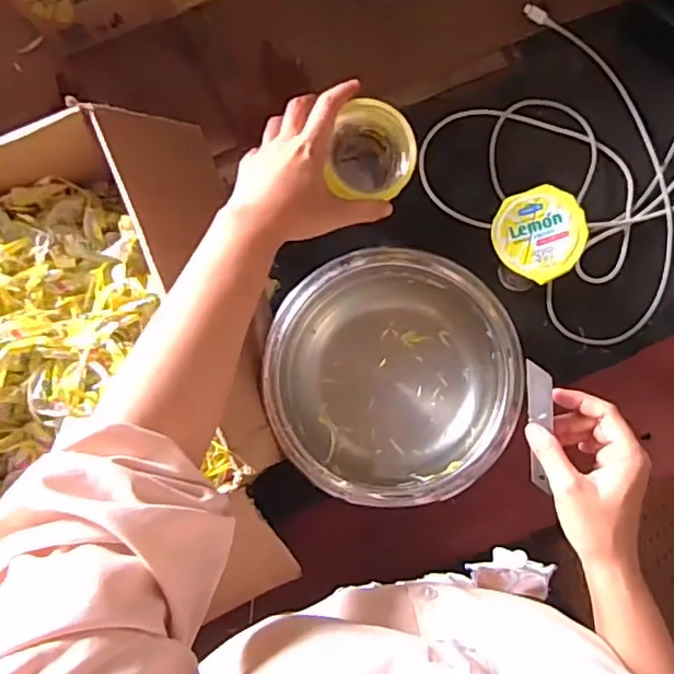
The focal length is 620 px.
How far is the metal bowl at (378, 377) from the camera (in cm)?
57.4
